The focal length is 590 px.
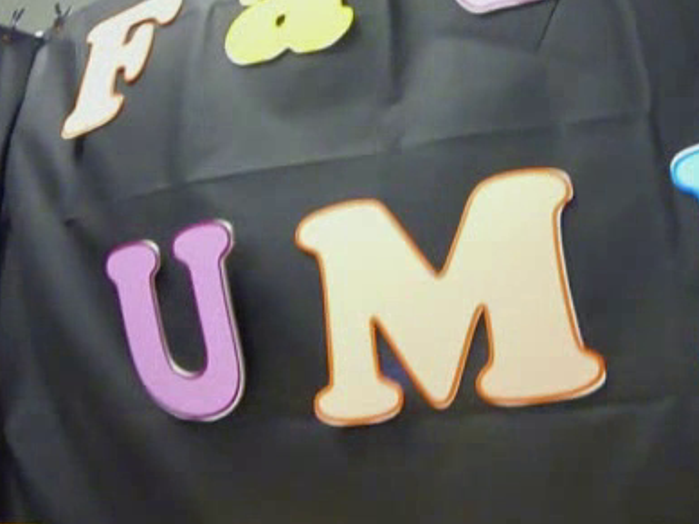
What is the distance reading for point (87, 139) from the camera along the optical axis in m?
1.01

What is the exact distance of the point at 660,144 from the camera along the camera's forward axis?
0.61 metres

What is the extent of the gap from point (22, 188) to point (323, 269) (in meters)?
0.74

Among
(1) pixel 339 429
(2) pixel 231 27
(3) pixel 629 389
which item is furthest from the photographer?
(2) pixel 231 27

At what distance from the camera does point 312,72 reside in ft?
2.73

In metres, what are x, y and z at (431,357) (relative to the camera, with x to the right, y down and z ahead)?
(0.096, 0.129, 0.675)

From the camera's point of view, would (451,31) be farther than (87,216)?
No

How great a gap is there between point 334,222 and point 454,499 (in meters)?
0.43

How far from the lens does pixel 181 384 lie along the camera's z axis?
80.6cm

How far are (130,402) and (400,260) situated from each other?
19.94 inches

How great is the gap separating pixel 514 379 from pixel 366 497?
26.8 cm

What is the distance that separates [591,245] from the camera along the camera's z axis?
623mm

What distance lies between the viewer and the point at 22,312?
3.284 ft

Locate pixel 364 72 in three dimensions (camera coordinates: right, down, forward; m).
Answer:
(0.011, -0.308, 0.797)

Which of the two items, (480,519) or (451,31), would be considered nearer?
(480,519)

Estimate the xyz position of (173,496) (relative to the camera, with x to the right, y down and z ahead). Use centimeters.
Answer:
(-29.6, 40.1, 81.7)

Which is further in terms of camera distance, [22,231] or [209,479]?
[22,231]

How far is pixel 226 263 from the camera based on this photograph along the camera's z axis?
804mm

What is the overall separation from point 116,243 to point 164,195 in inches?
5.00

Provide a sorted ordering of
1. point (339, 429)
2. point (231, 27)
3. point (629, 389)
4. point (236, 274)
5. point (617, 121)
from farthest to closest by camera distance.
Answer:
1. point (231, 27)
2. point (236, 274)
3. point (339, 429)
4. point (617, 121)
5. point (629, 389)

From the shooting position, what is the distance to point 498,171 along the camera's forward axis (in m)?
0.69

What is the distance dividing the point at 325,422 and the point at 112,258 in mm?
464

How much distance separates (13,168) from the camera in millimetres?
1086
